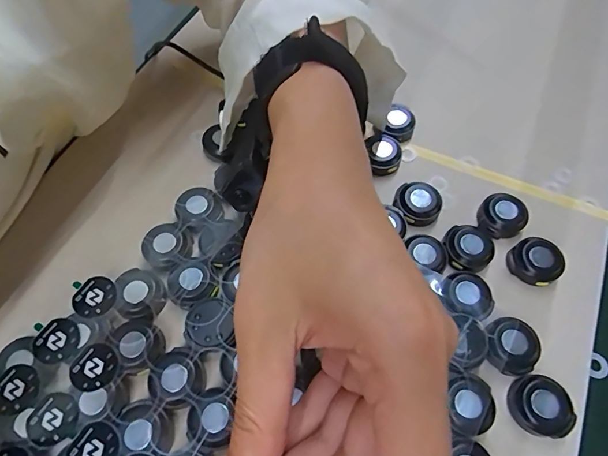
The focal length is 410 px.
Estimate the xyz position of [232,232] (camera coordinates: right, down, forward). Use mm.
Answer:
(-45, 3, 257)

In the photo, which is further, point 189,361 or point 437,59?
point 437,59

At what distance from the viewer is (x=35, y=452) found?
0.654 feet

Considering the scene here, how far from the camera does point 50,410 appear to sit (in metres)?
0.208

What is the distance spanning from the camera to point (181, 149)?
1.005ft

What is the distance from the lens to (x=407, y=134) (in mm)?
302

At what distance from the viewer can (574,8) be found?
15.83 inches

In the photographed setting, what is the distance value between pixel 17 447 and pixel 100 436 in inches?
1.56

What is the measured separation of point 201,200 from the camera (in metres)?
0.267

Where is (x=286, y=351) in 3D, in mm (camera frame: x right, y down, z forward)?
(-6, 39, 130)

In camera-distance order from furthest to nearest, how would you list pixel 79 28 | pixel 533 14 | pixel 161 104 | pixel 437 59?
pixel 437 59, pixel 533 14, pixel 161 104, pixel 79 28

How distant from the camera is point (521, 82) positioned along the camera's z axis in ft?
1.785

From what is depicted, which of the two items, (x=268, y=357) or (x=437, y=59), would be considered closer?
(x=268, y=357)

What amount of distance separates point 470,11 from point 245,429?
51.4 cm

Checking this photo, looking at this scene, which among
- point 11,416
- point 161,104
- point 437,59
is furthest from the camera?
point 437,59

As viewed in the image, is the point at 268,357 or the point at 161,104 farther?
the point at 161,104

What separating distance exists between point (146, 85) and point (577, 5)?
1.350 feet

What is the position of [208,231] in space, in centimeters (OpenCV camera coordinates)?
(-6.0, 0.2, 25.8)

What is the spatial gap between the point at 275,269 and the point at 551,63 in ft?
1.686

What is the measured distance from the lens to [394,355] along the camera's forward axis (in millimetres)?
104

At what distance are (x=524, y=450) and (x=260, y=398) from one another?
0.552 feet

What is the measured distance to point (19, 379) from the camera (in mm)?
214

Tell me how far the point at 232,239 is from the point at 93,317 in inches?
3.52
